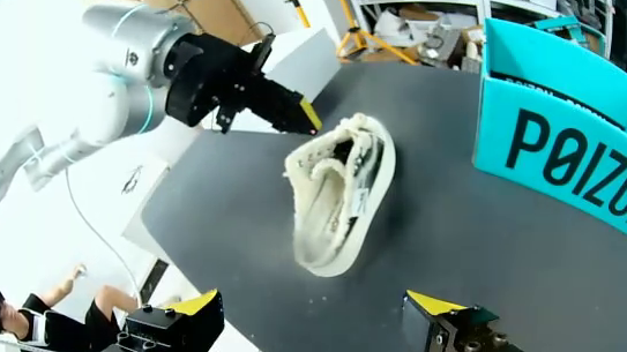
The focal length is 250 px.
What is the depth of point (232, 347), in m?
1.019
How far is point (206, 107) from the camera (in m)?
0.202
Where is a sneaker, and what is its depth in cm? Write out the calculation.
Location: (340, 173)
Edge pixels: (286, 170), (375, 210)
Span in pixels = √((375 − 286)² + (210 − 170)²) = 98 px
Actual span ≈ 12.5 cm
Depth = focal length × actual span ÷ span in pixels = 250 × 12.5 ÷ 98 = 31.9 cm
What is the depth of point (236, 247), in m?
0.398
